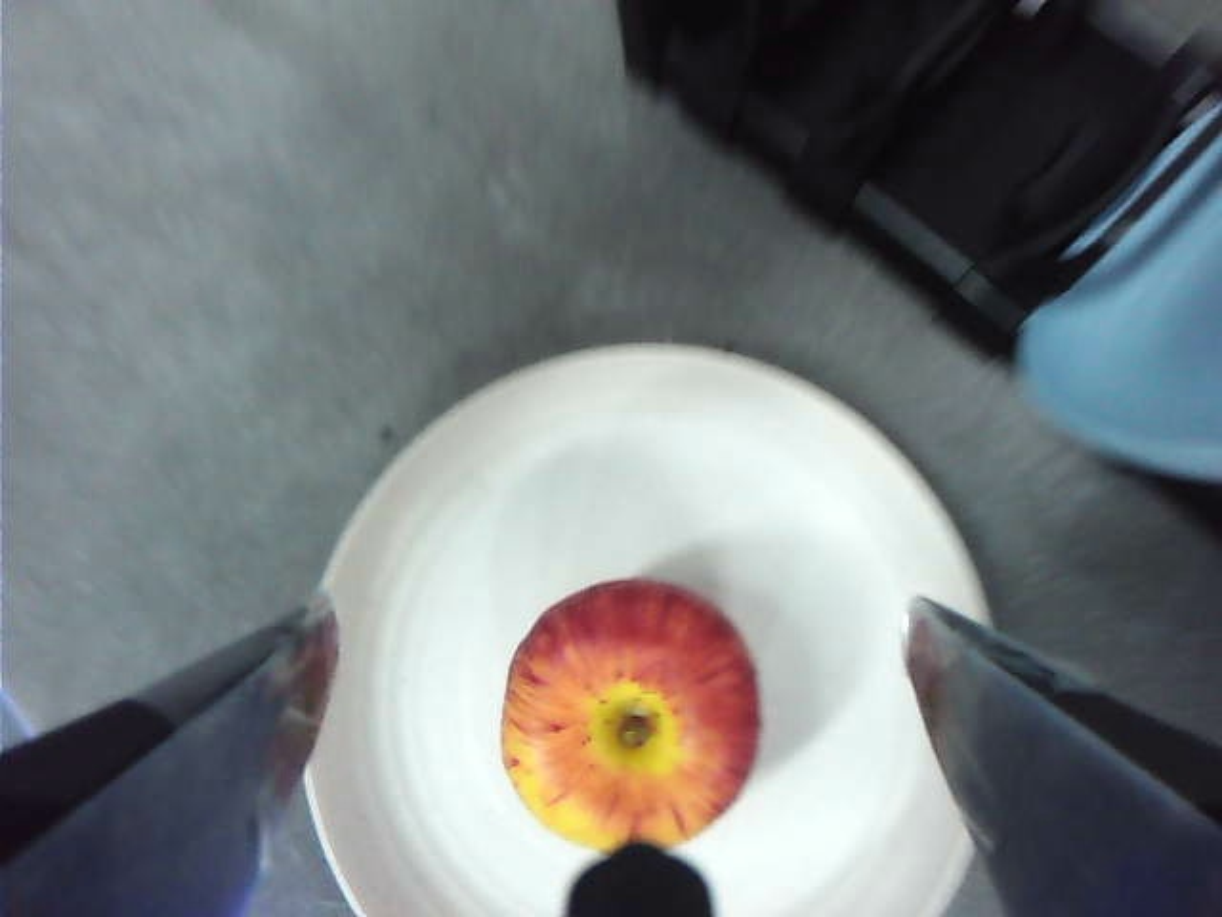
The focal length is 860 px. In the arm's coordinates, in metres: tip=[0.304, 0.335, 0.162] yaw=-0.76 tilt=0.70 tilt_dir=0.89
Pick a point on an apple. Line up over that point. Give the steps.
Apple: at (631, 713)
Going straight down, the gripper lands at: (644, 664)
Offset right in the picture ≈ -0.004 m
Offset up in the picture ≈ -0.011 m
Picture right, in the arm's axes = (cos(yaw), sin(yaw)) = (cos(-0.76), sin(-0.76)) = (0.725, -0.689)
Picture up, in the arm's axes = (-sin(yaw), cos(yaw)) = (0.689, 0.725)
Move = offset right * picture right + offset up * picture up = -0.004 * (0.725, -0.689) + (-0.011) * (0.689, 0.725) = (-0.010, -0.005) m
Goal = tip + move = (0.304, 0.335) + (-0.010, -0.005) = (0.294, 0.330) m
Distance to move = sqrt((-0.010)^2 + (-0.005)^2) = 0.011 m
Lined up before the move (within 0.02 m)? 0.011 < 0.02, so yes
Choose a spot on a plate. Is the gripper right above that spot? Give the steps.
Plate: at (650, 497)
Going straight down, the gripper lands at: (644, 664)
Offset right in the picture ≈ -0.001 m
Offset up in the picture ≈ 0.058 m
Picture right, in the arm's axes = (cos(yaw), sin(yaw)) = (cos(-0.76), sin(-0.76)) = (0.725, -0.689)
Picture up, in the arm's axes = (-sin(yaw), cos(yaw)) = (0.689, 0.725)
Move = offset right * picture right + offset up * picture up = -0.001 * (0.725, -0.689) + 0.058 * (0.689, 0.725) = (0.039, 0.043) m
Goal = tip + move = (0.304, 0.335) + (0.039, 0.043) = (0.343, 0.378) m
Distance to move = sqrt(0.039^2 + 0.043^2) = 0.058 m
Lined up (within 0.02 m)? 0.058 >= 0.02, so no
